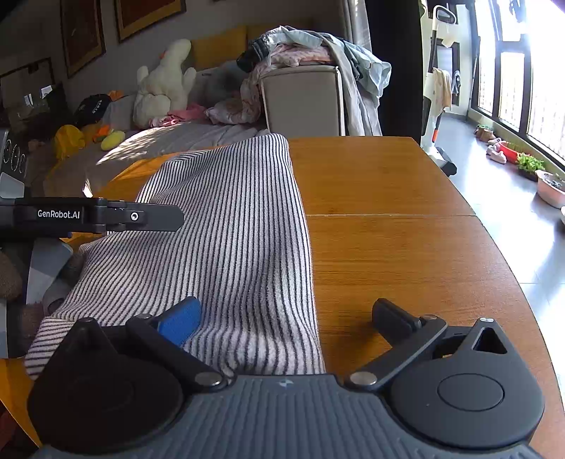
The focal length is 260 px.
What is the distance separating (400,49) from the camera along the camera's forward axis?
888 mm

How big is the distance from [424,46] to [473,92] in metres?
2.754

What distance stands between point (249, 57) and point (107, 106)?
155.0 cm

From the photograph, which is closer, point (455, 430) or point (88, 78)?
point (455, 430)

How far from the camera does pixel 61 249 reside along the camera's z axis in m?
0.151

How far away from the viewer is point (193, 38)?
1.298 meters

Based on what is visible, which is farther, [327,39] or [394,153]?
[327,39]

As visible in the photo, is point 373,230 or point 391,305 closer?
point 391,305

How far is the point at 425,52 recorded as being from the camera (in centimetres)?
93.0

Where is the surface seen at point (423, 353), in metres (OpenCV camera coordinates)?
(0.042, 0.035, 0.068)

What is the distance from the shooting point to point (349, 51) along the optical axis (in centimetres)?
73.8

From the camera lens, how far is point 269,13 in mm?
1144

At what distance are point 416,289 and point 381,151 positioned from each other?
0.904ft

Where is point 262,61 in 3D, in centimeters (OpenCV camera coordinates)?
(-7.4, -57.3, 70.6)

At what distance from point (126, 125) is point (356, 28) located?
1.599 metres

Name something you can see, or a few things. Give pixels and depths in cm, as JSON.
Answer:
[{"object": "table", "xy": [405, 247], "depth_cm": 19.9}]

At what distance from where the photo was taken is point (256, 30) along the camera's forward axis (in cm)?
119.1

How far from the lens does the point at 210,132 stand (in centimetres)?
91.9
